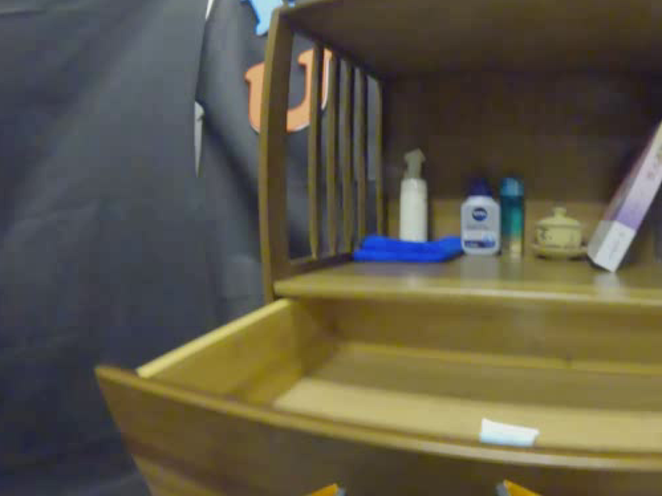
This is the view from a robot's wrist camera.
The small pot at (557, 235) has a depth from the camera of 21.8 in.
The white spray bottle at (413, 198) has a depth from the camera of 27.5 in.
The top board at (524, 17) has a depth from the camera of 16.9 in.
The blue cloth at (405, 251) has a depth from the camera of 23.7 in.
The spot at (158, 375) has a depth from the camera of 11.3 in.
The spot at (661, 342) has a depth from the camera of 13.8 in.
